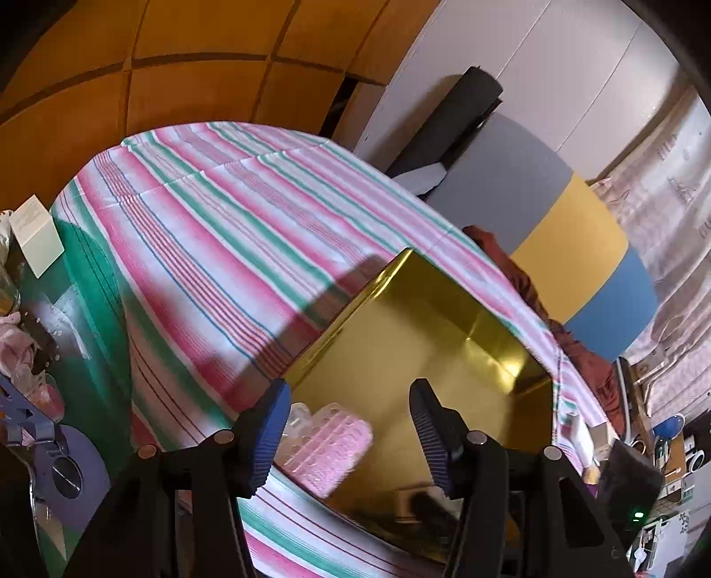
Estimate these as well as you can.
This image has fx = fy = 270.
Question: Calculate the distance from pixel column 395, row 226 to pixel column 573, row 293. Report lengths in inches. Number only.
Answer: 34.1

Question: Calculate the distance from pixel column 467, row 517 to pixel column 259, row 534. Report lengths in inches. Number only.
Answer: 6.5

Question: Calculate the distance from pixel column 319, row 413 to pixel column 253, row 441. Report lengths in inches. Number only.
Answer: 4.2

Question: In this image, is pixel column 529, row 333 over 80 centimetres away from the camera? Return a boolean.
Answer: False

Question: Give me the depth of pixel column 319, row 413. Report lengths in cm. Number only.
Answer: 17.8

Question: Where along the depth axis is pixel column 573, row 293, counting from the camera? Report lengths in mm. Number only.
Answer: 783

